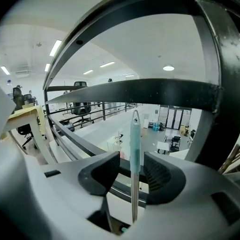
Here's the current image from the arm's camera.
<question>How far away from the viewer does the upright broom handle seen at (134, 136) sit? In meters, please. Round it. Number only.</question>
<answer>0.09</answer>
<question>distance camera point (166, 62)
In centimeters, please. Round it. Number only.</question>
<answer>260</answer>
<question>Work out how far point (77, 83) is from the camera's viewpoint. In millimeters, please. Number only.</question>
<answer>1481</answer>
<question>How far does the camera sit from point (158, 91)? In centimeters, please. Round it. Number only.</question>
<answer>6</answer>
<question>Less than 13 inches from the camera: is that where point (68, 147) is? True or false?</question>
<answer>False.</answer>
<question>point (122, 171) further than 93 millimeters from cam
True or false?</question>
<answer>True.</answer>
